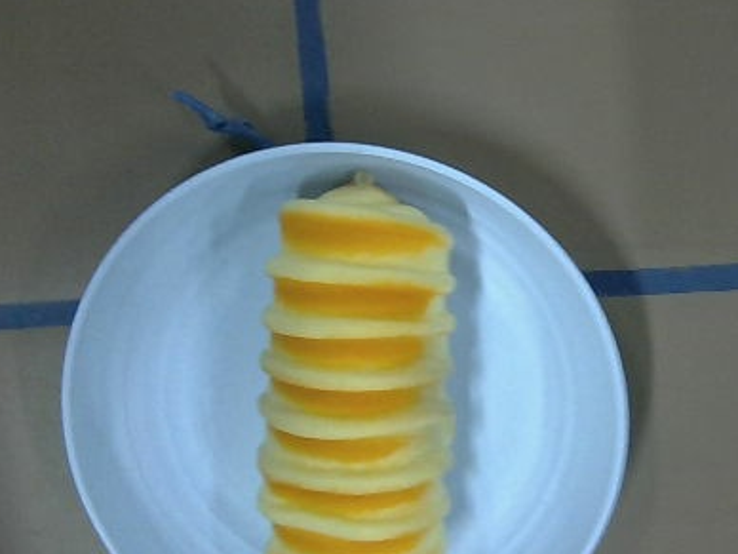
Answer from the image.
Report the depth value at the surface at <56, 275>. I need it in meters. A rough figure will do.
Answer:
Depth: 0.35 meters.
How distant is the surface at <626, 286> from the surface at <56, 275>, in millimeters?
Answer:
roughly 215 millimeters
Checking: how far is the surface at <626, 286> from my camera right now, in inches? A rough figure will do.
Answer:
Its depth is about 12 inches.
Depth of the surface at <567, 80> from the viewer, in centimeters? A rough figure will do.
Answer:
Looks like 30 centimeters.
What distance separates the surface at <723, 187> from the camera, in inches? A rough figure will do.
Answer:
Approximately 12 inches.
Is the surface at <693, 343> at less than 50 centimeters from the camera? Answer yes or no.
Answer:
yes
